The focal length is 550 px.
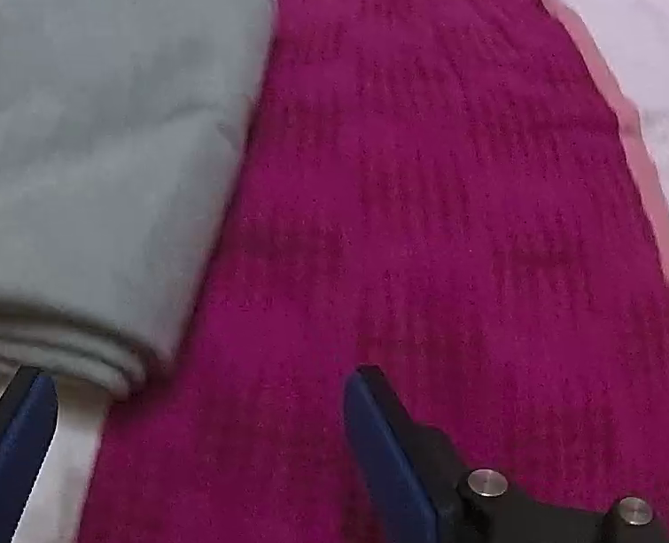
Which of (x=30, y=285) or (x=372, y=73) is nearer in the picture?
(x=30, y=285)

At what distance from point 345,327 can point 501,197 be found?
0.07 meters

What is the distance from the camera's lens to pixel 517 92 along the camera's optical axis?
0.20m

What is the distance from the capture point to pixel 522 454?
0.14m

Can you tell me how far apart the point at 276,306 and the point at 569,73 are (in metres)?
0.16

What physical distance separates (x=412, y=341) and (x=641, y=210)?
0.10m

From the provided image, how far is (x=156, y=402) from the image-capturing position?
0.473 ft

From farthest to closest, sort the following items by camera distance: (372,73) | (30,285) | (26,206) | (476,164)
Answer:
(372,73), (476,164), (26,206), (30,285)

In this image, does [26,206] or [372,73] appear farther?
[372,73]

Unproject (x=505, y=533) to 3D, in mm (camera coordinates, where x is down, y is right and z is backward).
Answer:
(38, 27, -72)

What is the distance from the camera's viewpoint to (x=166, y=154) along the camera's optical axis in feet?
0.52

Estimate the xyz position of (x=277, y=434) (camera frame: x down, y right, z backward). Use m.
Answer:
(0.043, -0.014, -0.141)

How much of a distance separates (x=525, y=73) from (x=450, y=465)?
6.91 inches

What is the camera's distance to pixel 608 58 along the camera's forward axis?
217 millimetres

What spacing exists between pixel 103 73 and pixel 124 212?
0.242ft

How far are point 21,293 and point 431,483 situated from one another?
0.348 feet

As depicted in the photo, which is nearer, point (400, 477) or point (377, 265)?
point (400, 477)

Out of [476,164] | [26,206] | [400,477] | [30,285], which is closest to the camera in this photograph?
[400,477]

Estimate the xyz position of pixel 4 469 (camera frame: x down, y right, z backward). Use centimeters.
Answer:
(3.5, -5.3, -7.5)

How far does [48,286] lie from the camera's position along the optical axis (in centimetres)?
12.3

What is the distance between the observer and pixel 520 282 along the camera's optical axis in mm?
162

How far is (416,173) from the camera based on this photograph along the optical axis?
0.603 ft

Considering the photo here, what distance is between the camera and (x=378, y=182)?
18.3 centimetres
